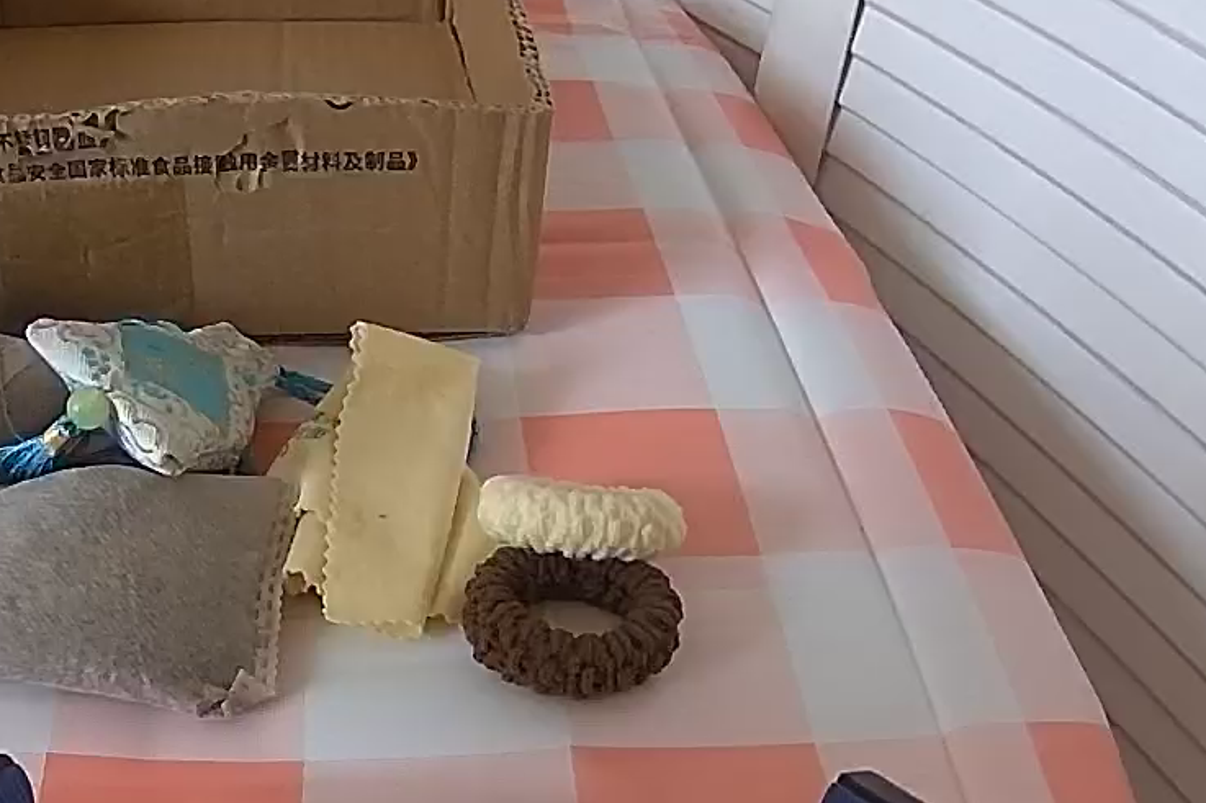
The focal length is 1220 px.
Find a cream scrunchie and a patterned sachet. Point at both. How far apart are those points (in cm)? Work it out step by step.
Cream scrunchie: pixel (581, 511), depth ≈ 26.7 cm
Patterned sachet: pixel (149, 391), depth ≈ 27.2 cm
Offset in the image plane ≈ 10.0 cm
Depth offset = 27.2 - 26.7 = 0.5 cm
Total distance = √(offset in the image plane² + depth offset²) = √(10.0² + 0.5²) = 10.0 cm
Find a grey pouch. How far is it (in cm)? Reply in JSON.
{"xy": [115, 586], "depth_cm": 26.2}
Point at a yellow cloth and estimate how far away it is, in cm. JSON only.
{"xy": [387, 502], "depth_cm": 29.3}
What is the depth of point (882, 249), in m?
0.500
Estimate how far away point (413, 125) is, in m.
0.311
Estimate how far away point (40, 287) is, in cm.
33.4
